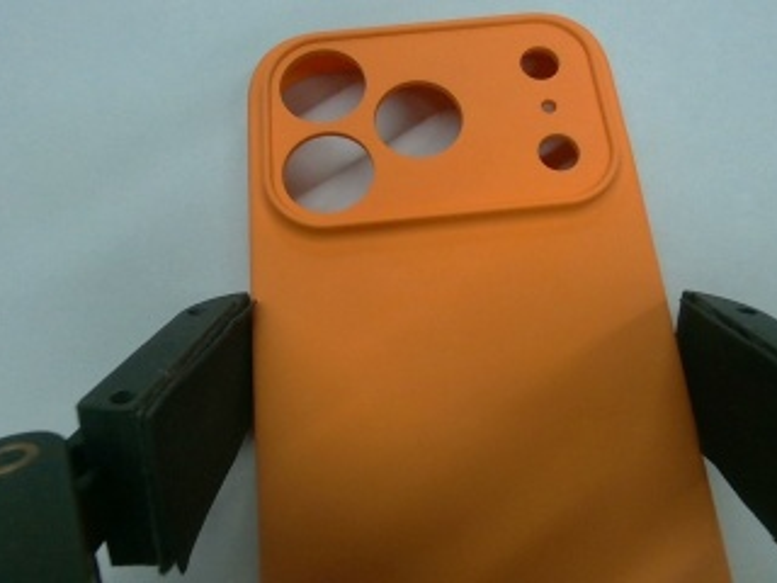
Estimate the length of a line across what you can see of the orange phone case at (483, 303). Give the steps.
Real size ≈ 6.7 cm
Edge pixels: (256, 311), (664, 297)
Size in pixels = √((664 − 256)² + (311 − 297)²) = 408 px
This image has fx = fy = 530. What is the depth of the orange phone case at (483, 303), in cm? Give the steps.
Distance from the camera = focal length × real size ÷ size in pixels = 530 × 6.7 ÷ 408 = 8.7 cm
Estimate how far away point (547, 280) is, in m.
0.085
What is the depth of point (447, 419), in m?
0.081
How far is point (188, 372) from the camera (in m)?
0.066
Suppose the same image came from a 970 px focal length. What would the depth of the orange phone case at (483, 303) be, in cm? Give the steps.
Distance from the camera = focal length × real size ÷ size in pixels = 970 × 6.7 ÷ 408 = 15.9 cm
